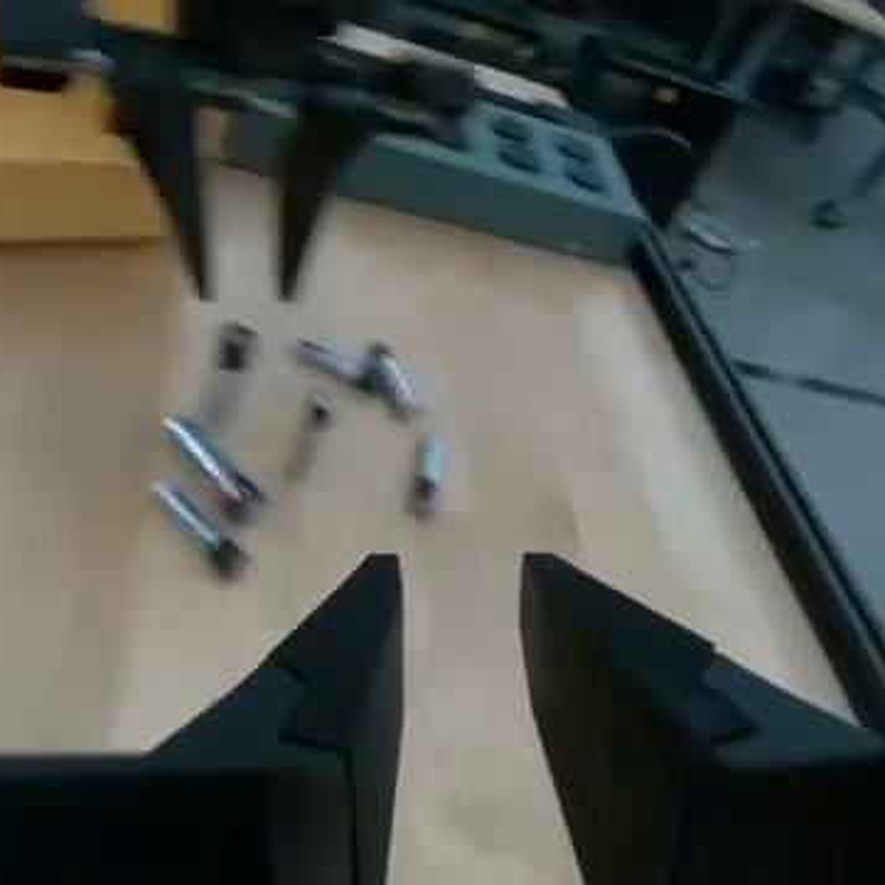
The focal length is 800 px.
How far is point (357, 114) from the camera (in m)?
0.299
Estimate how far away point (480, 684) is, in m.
0.290
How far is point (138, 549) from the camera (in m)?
0.282
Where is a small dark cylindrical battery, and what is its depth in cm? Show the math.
Pixel: (224, 556)
Edge pixels: (154, 484), (239, 570)
Size in pixels = √((239 − 154)² + (570 − 484)²) = 121 px
Real size ≈ 4.6 cm
Distance = focal length × real size / size in pixels = 800 × 4.6 / 121 = 30.4 cm
